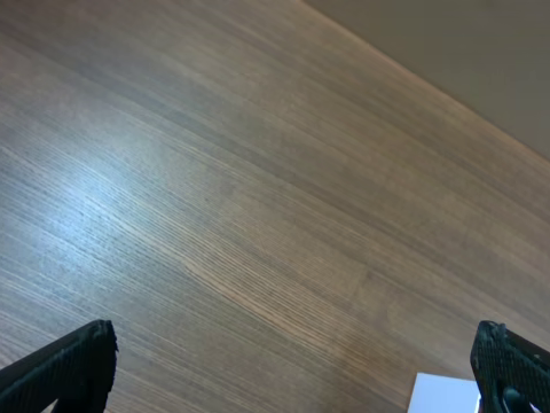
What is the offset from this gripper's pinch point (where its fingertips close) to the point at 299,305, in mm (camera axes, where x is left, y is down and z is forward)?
(-20, 63, 269)

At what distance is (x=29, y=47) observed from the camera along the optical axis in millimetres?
404

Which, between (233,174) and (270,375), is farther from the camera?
(233,174)

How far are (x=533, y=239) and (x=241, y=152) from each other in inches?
14.90

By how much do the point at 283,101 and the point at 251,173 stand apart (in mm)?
105

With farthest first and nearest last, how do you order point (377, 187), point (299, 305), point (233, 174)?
point (377, 187)
point (233, 174)
point (299, 305)

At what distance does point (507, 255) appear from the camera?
431 millimetres

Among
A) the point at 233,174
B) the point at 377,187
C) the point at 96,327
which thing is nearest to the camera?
the point at 96,327

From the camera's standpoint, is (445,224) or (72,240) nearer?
(72,240)

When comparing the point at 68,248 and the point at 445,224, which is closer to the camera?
the point at 68,248

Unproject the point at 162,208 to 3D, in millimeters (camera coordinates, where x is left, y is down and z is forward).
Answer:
(110, 2, 372)

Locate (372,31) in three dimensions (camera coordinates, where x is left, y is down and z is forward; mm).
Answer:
(-131, -234, 489)

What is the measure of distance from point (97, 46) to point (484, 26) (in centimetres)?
43.5

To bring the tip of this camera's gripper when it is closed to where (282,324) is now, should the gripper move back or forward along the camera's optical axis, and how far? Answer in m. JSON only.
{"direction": "forward", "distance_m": 0.260}

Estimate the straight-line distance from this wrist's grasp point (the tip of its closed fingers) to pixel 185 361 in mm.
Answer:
267

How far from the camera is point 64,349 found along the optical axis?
7.8cm

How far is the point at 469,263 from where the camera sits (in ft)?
1.370

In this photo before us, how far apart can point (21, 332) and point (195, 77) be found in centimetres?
30.1

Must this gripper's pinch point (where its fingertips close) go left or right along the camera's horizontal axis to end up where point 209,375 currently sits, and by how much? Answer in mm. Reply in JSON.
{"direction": "left", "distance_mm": 62}

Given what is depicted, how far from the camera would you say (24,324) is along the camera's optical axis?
1.035 feet

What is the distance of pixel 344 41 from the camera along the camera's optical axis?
1.639 ft

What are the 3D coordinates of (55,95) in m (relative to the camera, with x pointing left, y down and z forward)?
(0.223, -0.113, 0.391)

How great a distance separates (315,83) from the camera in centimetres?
46.4

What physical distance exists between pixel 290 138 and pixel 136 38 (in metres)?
0.211

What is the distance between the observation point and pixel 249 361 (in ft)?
1.108

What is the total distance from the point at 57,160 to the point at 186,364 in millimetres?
228

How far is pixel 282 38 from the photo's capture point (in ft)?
1.572
